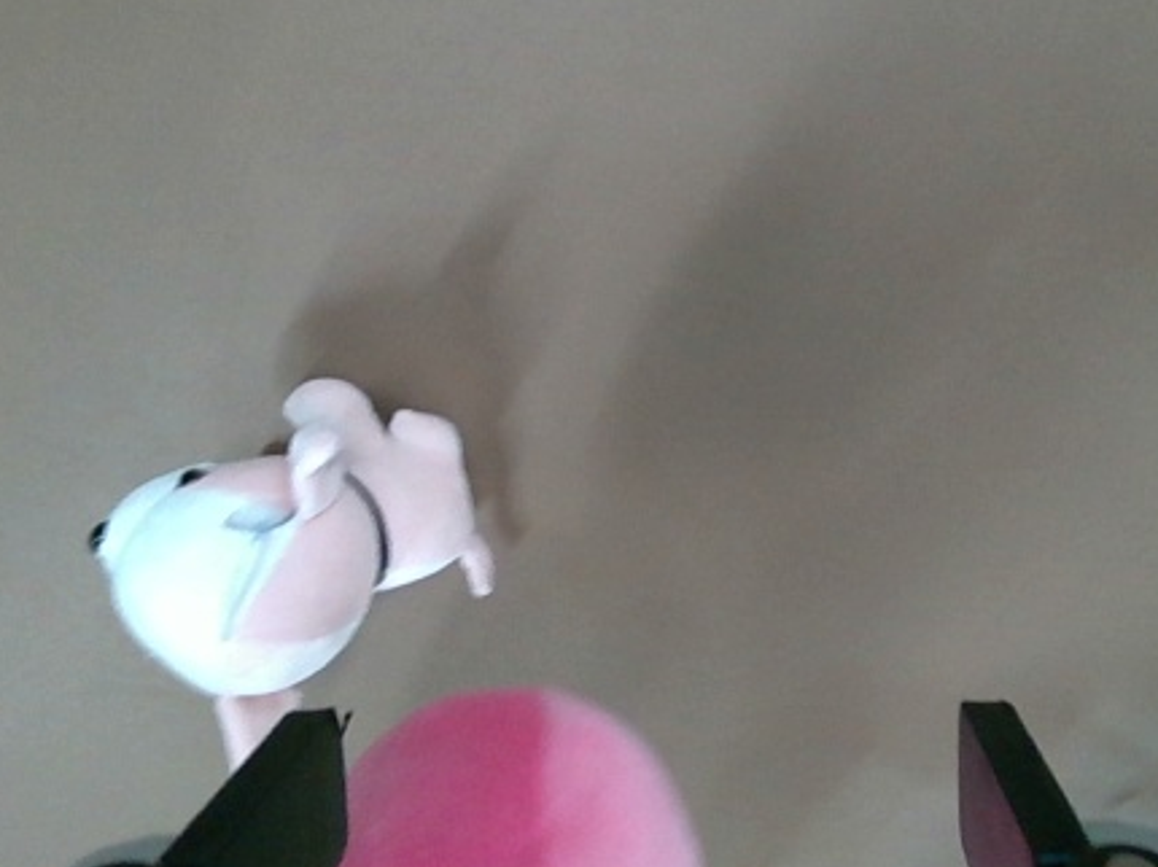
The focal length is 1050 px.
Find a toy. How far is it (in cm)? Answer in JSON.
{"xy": [249, 566], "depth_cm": 42.1}
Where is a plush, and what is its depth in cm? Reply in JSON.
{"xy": [518, 849], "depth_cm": 29.5}
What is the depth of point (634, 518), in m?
0.62
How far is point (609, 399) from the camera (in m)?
0.59
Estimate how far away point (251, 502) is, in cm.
43.1
